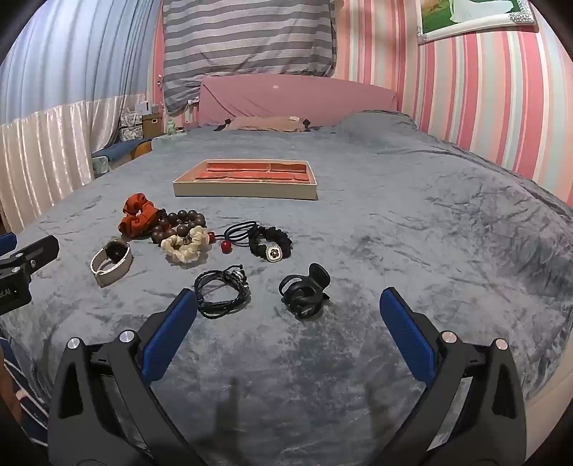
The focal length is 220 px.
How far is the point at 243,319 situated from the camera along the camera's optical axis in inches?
8.19

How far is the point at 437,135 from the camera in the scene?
4.263 ft

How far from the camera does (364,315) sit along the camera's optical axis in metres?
0.23

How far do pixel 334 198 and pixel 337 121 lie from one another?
5.723 ft

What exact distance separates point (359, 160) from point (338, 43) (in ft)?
5.76

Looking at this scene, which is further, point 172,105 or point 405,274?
point 172,105

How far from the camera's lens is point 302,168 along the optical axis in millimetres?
681

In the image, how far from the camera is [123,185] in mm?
553

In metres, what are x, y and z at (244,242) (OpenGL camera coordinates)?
(-0.064, -0.021, -0.333)

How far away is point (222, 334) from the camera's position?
188 mm

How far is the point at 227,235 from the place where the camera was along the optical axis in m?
0.34

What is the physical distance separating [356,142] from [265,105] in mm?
1098

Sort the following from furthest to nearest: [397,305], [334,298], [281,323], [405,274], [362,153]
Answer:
[362,153] → [405,274] → [334,298] → [281,323] → [397,305]

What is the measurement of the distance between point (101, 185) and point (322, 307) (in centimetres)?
79.2

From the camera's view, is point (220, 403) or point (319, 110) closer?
point (220, 403)

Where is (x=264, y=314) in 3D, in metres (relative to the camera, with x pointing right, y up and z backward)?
(-0.023, -0.090, -0.218)

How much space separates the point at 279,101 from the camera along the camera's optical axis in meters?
1.88

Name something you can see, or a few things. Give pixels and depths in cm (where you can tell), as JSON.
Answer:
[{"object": "rust scrunchie", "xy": [138, 217], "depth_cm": 31.9}, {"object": "brown bead bracelet", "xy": [179, 224]}, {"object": "white-strap watch", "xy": [110, 260], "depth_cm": 26.8}, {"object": "cream scrunchie", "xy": [184, 248], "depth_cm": 28.9}, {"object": "black cord bracelet", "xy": [222, 292]}, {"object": "charm", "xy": [269, 243]}]
